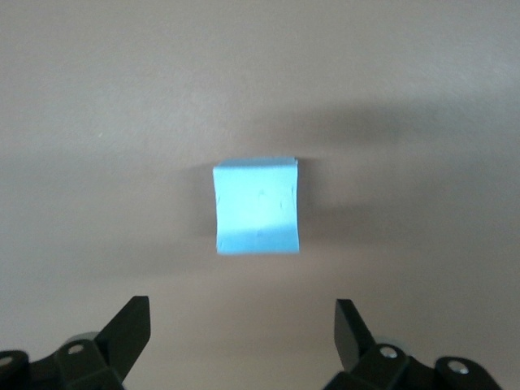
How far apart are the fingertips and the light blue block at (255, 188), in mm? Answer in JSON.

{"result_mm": 87}

